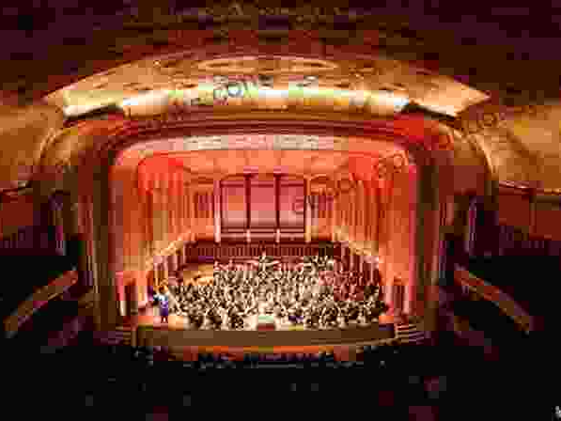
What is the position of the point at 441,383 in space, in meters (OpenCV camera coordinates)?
(2.50, 2.70, 6.43)

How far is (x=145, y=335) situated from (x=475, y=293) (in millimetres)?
8363

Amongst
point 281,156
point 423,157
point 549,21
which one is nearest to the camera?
point 549,21

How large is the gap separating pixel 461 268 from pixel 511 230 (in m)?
1.50

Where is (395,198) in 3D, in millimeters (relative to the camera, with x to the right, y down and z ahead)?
(3858, -394, 13882)

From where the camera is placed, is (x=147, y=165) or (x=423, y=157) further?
(x=147, y=165)

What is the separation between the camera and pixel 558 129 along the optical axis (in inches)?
284

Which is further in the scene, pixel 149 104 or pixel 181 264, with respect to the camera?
pixel 181 264

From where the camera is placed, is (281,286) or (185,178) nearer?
(281,286)

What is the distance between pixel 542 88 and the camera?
5645 mm

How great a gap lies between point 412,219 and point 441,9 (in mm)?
8974

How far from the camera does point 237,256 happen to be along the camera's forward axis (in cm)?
2061

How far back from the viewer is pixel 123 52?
5150mm

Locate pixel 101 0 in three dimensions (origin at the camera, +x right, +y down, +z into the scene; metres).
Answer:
(-1.48, -1.73, 3.35)

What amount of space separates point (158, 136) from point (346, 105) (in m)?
5.19

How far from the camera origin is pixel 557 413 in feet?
15.0

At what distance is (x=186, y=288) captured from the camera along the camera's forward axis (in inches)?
574

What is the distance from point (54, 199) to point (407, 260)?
32.5ft

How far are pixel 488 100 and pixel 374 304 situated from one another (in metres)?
7.56

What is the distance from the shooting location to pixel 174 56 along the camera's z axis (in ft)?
18.7

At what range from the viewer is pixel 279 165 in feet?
65.7

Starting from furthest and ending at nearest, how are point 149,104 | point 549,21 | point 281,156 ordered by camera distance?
point 281,156 > point 149,104 > point 549,21

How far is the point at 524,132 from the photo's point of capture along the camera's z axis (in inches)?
310
